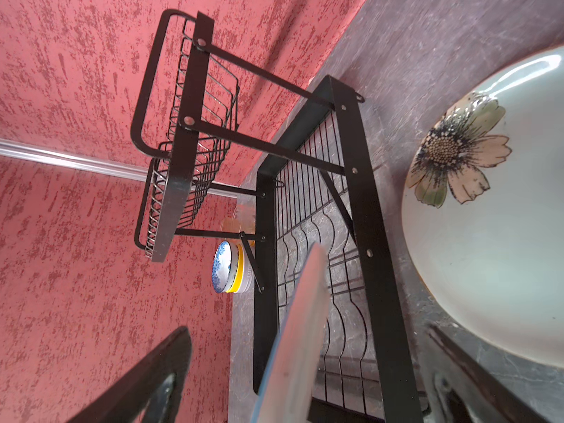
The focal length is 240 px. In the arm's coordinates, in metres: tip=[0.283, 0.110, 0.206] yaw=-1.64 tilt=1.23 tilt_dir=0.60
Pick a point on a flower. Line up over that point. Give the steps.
Flower: pixel (457, 148)
Going straight down, the gripper lands at: (501, 321)
Error right in the picture ≈ 0.001 m
Error up in the picture ≈ 0.138 m
Picture right, in the arm's axes = (cos(yaw), sin(yaw)) = (cos(-1.64), sin(-1.64)) = (-0.069, -0.998)
Picture up, in the arm's axes = (-sin(yaw), cos(yaw)) = (0.998, -0.069)
Move = error right * picture right + error up * picture up = 0.001 * (-0.069, -0.998) + 0.138 * (0.998, -0.069) = (0.138, -0.011) m
Goal = tip + move = (0.283, 0.110) + (0.138, -0.011) = (0.421, 0.099) m
Length of the move = sqrt(0.138^2 + (-0.011)^2) = 0.138 m
Lined up before the move (within 0.02 m)? 0.138 >= 0.02, so no
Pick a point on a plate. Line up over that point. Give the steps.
Plate: pixel (523, 198)
Going straight down, the gripper lands at: (501, 321)
Error right in the picture ≈ 0.033 m
Error up in the picture ≈ 0.080 m
Picture right, in the arm's axes = (cos(yaw), sin(yaw)) = (cos(-1.64), sin(-1.64)) = (-0.069, -0.998)
Picture up, in the arm's axes = (-sin(yaw), cos(yaw)) = (0.998, -0.069)
Move = error right * picture right + error up * picture up = 0.033 * (-0.069, -0.998) + 0.080 * (0.998, -0.069) = (0.078, -0.038) m
Goal = tip + move = (0.283, 0.110) + (0.078, -0.038) = (0.361, 0.072) m
Length of the move = sqrt(0.078^2 + (-0.038)^2) = 0.087 m
Lined up before the move (within 0.02 m)? 0.087 >= 0.02, so no
